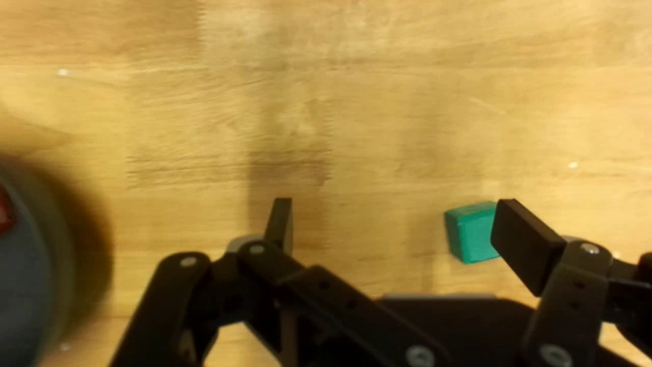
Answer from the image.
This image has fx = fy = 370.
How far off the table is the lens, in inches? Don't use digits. Ten inches.
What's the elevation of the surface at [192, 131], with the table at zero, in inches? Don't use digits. Zero inches.
